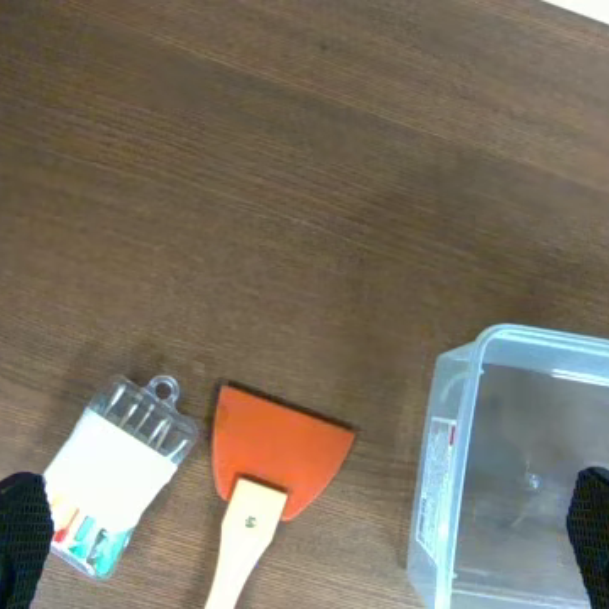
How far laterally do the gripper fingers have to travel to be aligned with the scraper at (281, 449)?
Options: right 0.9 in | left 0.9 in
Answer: left 0.9 in
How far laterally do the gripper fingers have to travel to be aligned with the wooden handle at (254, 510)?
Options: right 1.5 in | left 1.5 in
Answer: left 1.5 in
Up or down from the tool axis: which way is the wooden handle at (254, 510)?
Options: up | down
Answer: down
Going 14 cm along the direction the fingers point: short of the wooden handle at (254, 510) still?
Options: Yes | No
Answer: Yes
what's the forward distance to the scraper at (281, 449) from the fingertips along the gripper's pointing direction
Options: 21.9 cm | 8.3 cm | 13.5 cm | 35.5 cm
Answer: 21.9 cm
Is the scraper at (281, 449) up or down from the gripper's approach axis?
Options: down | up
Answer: down
